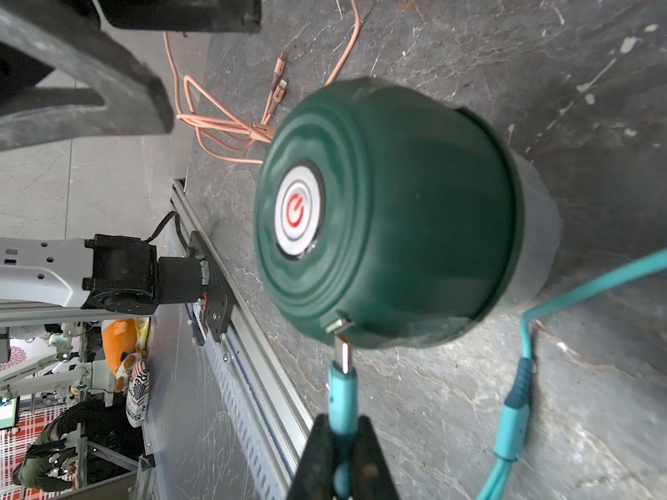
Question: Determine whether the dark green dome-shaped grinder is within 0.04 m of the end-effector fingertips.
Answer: No

